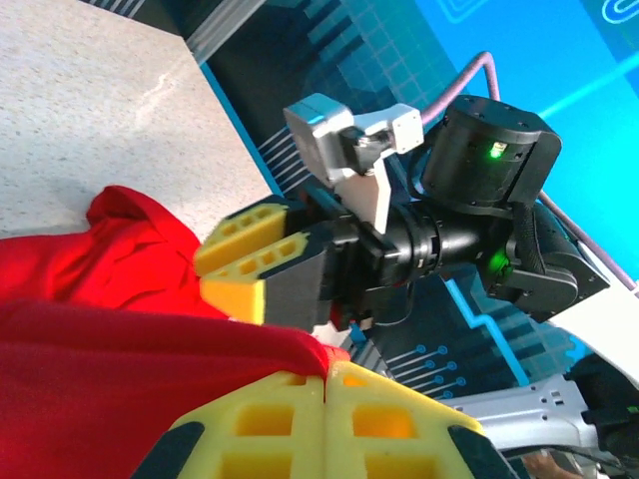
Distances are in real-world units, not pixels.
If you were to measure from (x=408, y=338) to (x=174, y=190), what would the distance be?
1.775ft

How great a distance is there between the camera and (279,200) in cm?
25.2

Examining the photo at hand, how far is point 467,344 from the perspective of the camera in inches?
29.92

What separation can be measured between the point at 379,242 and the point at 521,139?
0.099 metres

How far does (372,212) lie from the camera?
22.3 centimetres

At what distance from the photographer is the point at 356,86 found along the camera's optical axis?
2.425 feet

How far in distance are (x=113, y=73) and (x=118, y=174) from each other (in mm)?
193

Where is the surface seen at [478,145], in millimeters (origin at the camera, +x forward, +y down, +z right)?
(221, -54, 91)

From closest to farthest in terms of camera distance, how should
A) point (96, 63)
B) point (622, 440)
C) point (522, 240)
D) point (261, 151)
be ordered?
point (522, 240) < point (622, 440) < point (96, 63) < point (261, 151)

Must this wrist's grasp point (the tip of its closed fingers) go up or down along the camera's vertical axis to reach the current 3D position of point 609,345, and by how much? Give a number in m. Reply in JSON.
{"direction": "down", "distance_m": 0.052}

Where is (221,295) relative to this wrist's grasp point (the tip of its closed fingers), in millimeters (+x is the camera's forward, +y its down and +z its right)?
(113, -4, -53)

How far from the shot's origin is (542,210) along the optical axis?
27.8 centimetres

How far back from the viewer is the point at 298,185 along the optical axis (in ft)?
2.731

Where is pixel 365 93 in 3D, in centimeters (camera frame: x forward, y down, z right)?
(73.5, -27.6, 8.8)

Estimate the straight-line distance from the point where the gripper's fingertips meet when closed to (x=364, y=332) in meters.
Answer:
0.772

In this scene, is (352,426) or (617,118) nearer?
(352,426)

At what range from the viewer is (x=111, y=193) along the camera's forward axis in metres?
0.438

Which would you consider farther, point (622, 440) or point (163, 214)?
point (163, 214)

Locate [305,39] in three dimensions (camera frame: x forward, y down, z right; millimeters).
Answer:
(758, -392, -28)

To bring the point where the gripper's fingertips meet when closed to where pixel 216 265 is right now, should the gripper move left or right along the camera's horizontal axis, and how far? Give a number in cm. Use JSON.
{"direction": "left", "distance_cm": 6.2}

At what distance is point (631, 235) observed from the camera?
2.026 feet

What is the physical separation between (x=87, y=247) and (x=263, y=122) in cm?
53.2

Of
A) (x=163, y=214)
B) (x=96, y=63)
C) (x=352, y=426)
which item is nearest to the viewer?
(x=352, y=426)

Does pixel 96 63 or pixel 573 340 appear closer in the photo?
pixel 96 63

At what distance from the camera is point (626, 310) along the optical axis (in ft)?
0.952

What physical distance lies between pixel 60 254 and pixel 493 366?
2.418 ft

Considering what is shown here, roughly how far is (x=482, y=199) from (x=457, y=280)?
53.8 centimetres
